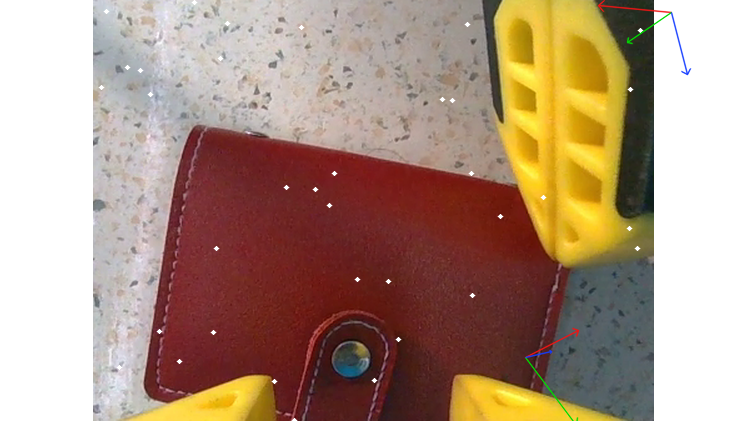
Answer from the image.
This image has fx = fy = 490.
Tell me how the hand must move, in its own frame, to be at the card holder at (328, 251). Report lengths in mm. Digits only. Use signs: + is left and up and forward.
[8, 10, 39]
